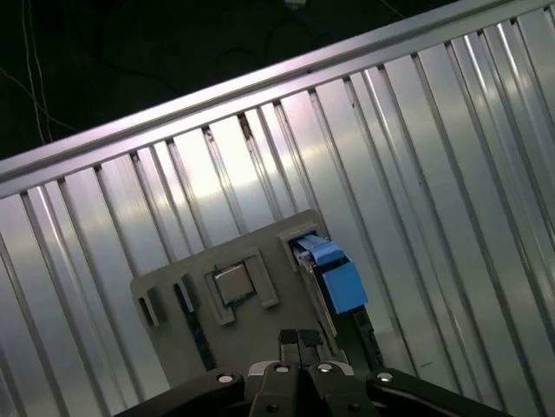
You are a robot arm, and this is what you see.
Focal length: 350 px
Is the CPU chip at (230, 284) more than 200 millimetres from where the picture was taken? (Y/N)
Y
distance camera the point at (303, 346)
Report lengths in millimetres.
147 millimetres
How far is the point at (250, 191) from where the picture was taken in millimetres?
364 millimetres
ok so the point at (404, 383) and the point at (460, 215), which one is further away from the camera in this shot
the point at (460, 215)
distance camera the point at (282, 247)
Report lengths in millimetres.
355 millimetres
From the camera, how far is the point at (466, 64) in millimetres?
375 millimetres
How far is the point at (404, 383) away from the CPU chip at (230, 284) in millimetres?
253 millimetres
